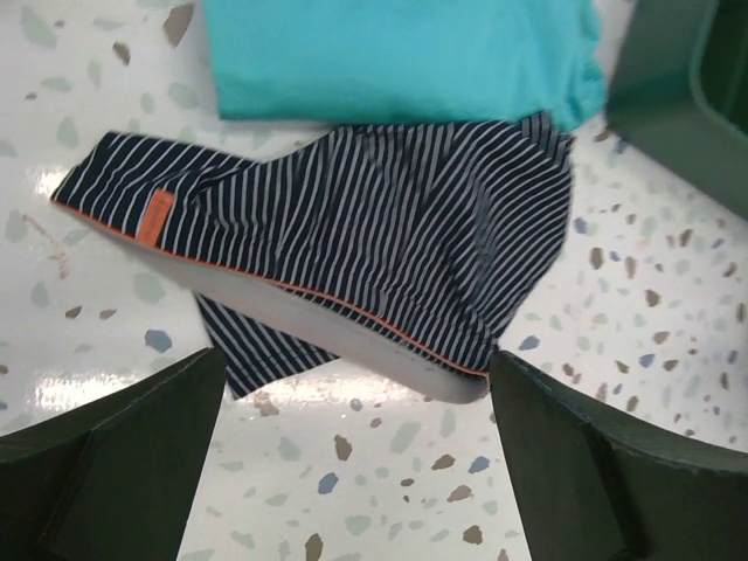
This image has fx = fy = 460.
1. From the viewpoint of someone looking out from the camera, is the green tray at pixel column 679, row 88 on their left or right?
right
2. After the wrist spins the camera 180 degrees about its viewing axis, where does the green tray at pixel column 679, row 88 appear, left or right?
left
